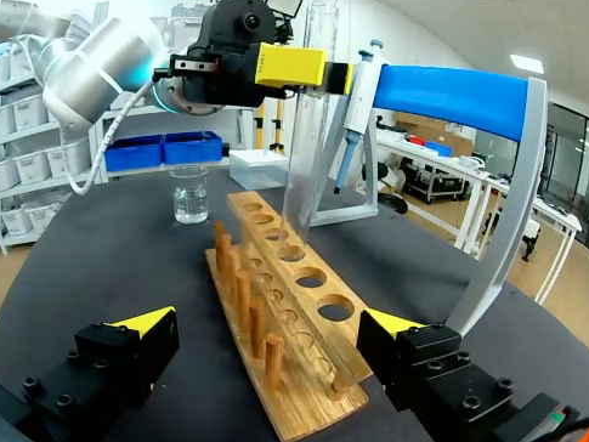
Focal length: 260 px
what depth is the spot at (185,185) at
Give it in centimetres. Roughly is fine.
37
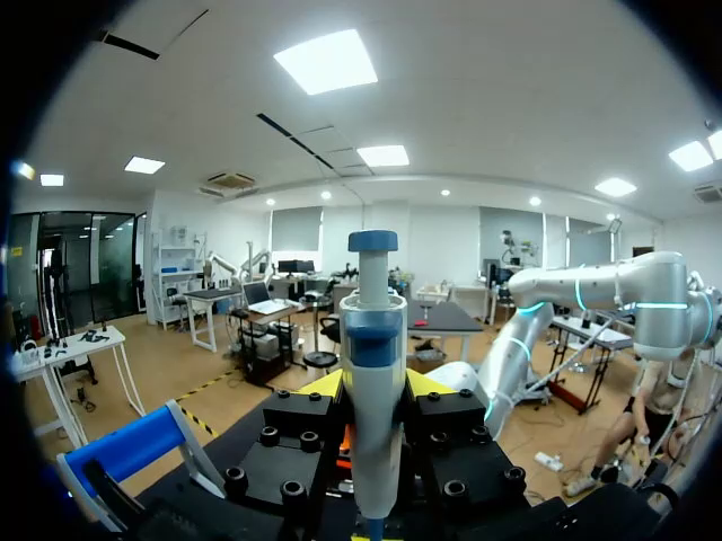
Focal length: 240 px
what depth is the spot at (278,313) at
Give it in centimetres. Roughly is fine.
210
